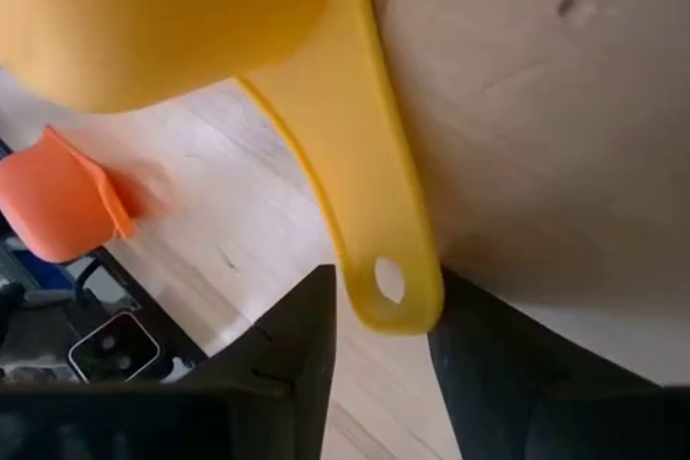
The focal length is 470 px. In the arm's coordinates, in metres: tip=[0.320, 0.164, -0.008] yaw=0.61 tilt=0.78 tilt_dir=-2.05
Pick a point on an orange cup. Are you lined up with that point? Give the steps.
Orange cup: pixel (50, 188)
Where the gripper would land if it went straight down: (389, 274)
Gap right in the image ≈ -0.189 m
Gap up in the image ≈ -0.059 m, after correcting for the viewing angle (in raw pixels, the point is above the landing spot)
Image right, in the arm's axes = (cos(yaw), sin(yaw)) = (cos(0.61), sin(0.61)) = (0.820, 0.573)
Image up, in the arm's axes = (-sin(yaw), cos(yaw)) = (-0.573, 0.820)
Move = gap right × image right + gap up × image up = -0.189 × (0.820, 0.573) + (-0.059) × (-0.573, 0.820) = (-0.121, -0.157) m
Target = tip + move = (0.320, 0.164) + (-0.121, -0.157) = (0.199, 0.007) m
Length of the move = √((-0.121)² + (-0.157)²) = 0.198 m
Lined up (within 0.02 m)? 0.198 ≥ 0.02, so no
